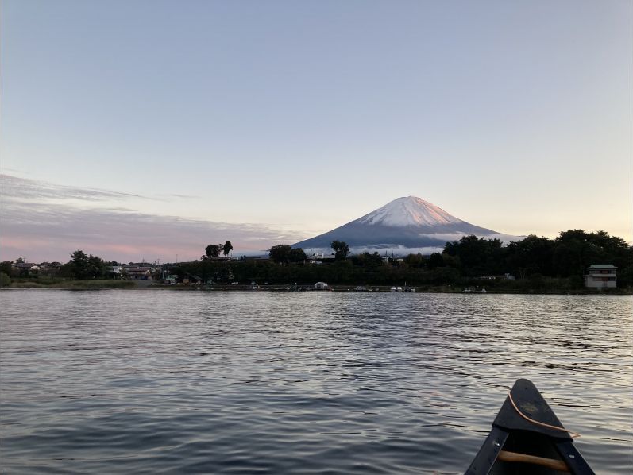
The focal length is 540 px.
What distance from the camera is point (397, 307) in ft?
217

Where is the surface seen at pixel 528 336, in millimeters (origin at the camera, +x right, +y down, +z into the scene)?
(12612, 5897, 31944)

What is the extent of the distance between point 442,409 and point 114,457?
24.3 feet

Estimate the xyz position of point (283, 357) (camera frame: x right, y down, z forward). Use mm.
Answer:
(-1309, 4814, 21575)

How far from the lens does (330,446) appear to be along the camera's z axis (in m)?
9.76

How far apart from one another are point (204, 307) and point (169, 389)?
164ft

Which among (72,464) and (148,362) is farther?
(148,362)

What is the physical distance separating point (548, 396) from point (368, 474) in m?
7.96

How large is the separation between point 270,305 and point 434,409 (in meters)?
57.0

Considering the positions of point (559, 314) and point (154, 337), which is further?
point (559, 314)

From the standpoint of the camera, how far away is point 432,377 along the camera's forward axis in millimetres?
17235

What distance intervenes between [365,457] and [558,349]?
63.7 feet

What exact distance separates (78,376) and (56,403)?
3.90 meters

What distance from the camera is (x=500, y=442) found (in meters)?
7.15

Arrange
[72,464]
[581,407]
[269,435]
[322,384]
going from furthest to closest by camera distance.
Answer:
[322,384]
[581,407]
[269,435]
[72,464]

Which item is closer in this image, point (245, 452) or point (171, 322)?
point (245, 452)

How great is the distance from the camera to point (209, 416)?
1184cm

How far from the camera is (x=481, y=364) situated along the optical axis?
20.3m

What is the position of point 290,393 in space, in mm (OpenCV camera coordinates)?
(-701, 4176, 14341)

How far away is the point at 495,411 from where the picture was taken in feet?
40.9

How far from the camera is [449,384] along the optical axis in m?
16.1

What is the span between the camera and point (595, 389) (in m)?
15.5

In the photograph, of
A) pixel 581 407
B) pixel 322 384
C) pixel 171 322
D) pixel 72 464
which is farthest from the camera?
pixel 171 322
